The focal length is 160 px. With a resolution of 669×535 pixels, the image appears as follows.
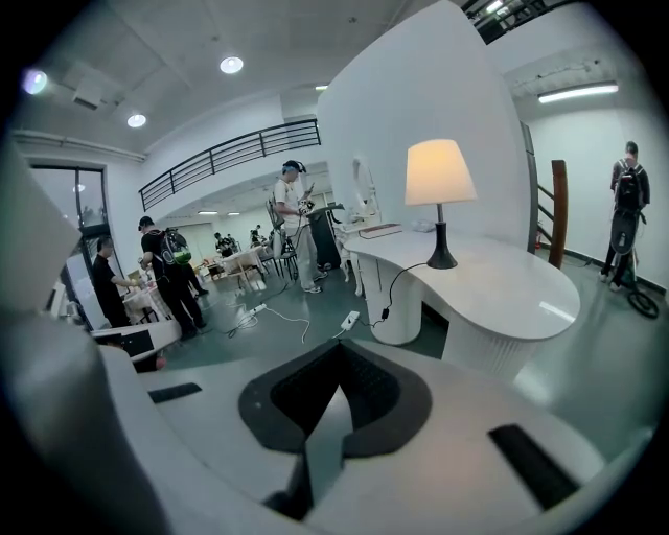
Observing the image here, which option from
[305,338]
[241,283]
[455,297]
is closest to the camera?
[455,297]

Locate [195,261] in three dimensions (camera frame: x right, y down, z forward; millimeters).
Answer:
(-4817, -13, 4228)

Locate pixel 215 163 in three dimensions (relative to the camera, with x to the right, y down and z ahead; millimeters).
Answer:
(-3373, -2695, 3232)

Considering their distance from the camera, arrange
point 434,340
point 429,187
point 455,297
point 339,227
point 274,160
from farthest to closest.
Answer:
point 274,160, point 339,227, point 434,340, point 429,187, point 455,297

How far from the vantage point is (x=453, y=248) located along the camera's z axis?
22.84 inches

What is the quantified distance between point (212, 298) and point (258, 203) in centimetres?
303.7

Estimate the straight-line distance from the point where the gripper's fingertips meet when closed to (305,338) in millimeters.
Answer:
1414

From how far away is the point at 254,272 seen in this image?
316.6 cm

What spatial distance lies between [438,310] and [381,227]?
78.4 centimetres

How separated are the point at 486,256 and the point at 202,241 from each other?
6277 millimetres

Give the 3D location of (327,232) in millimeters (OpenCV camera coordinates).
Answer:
(-201, -508, 2660)

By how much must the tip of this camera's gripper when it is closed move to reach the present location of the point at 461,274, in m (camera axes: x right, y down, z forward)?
(0.353, -0.018, 0.276)

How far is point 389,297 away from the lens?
92.3 cm

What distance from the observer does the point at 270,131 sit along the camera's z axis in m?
3.293

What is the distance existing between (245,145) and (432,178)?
4965 mm

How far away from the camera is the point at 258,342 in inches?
53.78

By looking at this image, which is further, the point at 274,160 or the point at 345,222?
the point at 274,160

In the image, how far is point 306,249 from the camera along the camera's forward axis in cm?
210.8

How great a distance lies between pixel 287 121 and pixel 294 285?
14.809 ft

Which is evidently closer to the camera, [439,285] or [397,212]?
[439,285]

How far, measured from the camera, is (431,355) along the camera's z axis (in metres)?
0.882

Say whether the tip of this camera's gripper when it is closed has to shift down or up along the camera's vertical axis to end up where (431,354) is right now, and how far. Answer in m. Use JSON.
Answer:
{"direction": "down", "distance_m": 0.573}

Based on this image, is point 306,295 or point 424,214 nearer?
point 424,214

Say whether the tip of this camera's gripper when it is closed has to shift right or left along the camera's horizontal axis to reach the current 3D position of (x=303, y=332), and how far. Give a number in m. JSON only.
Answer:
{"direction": "left", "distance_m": 0.334}

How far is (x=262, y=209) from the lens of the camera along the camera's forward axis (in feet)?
14.526

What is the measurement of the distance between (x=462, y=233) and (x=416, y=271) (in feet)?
1.846

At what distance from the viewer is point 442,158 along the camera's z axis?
1.031 feet
